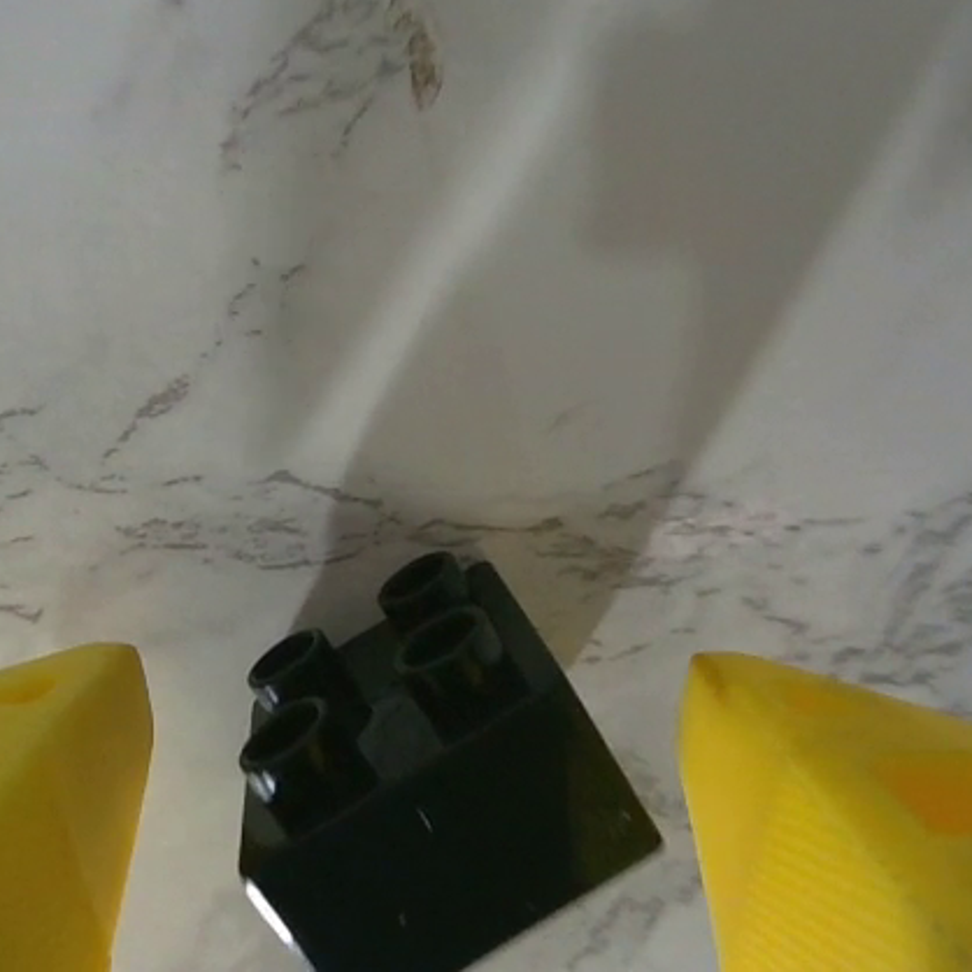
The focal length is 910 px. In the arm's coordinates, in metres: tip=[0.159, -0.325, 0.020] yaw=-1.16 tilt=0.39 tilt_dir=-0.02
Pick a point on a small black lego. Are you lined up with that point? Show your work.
Small black lego: pixel (438, 798)
Spot straight below the gripper: (415, 693)
Offset right in the image ~ -0.002 m
Offset up in the image ~ 0.001 m
Image right, in the arm's axes = (cos(yaw), sin(yaw)) = (cos(-1.16), sin(-1.16)) = (0.399, -0.917)
Image up, in the arm's axes = (-sin(yaw), cos(yaw)) = (0.917, 0.399)
Move = offset right * image right + offset up * image up = -0.002 * (0.399, -0.917) + 0.001 * (0.917, 0.399) = (0.000, 0.002) m
Target = tip + move = (0.159, -0.325) + (0.000, 0.002) = (0.159, -0.323) m
Length of the move = sqrt(0.000**2 + 0.002**2) = 0.002 m
Lined up (within 0.02 m)? 0.002 < 0.02, so yes
